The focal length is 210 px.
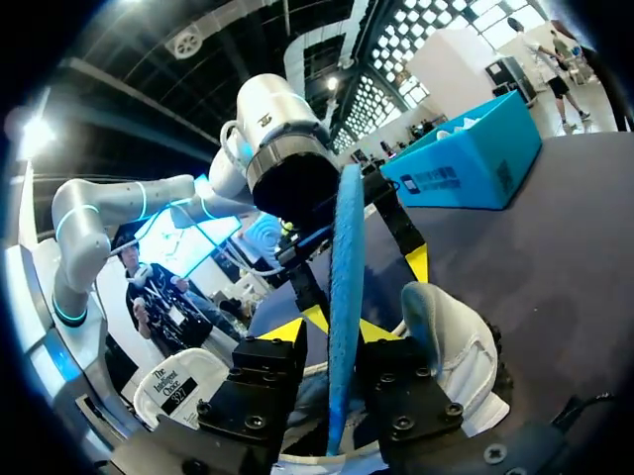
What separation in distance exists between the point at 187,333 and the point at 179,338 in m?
0.073

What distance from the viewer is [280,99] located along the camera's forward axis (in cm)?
21.0

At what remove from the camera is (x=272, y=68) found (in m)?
4.058

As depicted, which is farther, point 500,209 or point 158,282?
point 158,282

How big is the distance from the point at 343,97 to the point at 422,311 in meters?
8.755

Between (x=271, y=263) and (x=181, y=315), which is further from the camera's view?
(x=271, y=263)

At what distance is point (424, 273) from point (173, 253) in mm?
1956

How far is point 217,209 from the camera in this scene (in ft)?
1.468

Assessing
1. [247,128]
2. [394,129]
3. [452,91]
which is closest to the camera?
[247,128]

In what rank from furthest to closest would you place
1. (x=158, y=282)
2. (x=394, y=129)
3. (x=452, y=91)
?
1. (x=394, y=129)
2. (x=452, y=91)
3. (x=158, y=282)

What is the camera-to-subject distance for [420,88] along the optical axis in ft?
15.603

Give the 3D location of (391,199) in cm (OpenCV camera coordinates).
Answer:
(5.2, -3.8, 17.1)

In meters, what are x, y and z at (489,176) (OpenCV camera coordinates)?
(0.245, -0.103, 0.241)

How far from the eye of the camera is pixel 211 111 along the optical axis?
4.153m

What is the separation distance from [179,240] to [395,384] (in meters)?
1.968

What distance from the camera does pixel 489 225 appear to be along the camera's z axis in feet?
0.837

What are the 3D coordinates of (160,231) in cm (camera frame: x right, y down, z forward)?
(-151.9, -11.0, 140.6)

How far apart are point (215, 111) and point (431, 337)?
6455 millimetres

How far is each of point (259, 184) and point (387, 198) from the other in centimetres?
10.5

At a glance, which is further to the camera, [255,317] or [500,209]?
[255,317]

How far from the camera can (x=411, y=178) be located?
0.458 meters

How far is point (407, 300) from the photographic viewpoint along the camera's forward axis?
0.347ft

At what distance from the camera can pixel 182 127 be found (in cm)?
384.7
